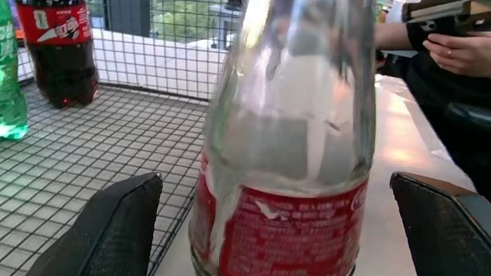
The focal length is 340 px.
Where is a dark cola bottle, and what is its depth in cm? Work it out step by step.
Pixel: (53, 16)
Edges: (25, 35), (88, 21)
Apparent size = sqrt((88 - 25)^2 + (35 - 21)^2) = 65 px
Actual size ≈ 5.9 cm
Depth = focal length * actual size / apparent size = 340 * 5.9 / 65 = 30.9 cm
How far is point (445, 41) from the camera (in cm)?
64.8
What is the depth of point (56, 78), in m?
0.341
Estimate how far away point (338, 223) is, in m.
0.087
